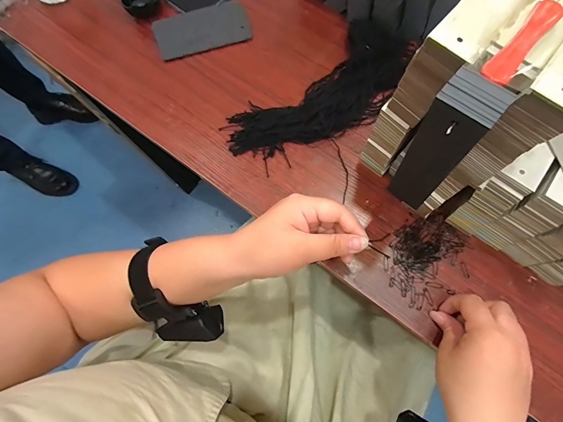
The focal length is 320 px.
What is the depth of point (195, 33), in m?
0.43
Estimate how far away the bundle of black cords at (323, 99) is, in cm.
40.0
